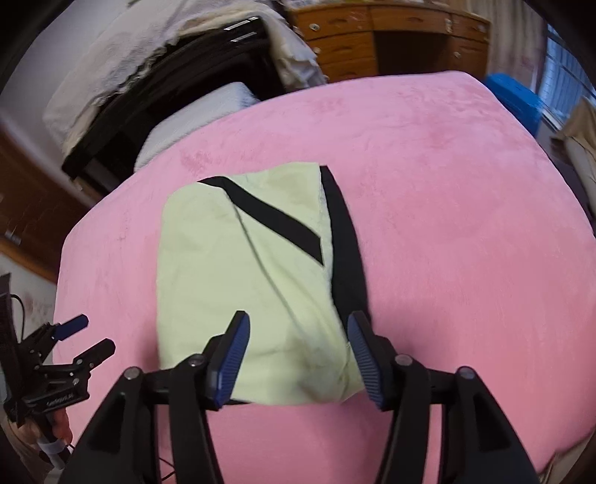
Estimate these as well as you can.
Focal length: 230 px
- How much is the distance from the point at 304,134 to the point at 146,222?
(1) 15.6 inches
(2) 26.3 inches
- (1)
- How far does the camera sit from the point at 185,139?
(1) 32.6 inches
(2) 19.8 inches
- (2)
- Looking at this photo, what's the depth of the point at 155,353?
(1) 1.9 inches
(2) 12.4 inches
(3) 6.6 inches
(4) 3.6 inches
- (2)
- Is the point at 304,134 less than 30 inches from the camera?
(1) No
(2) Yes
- (2)
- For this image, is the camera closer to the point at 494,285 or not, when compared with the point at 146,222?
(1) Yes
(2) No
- (1)
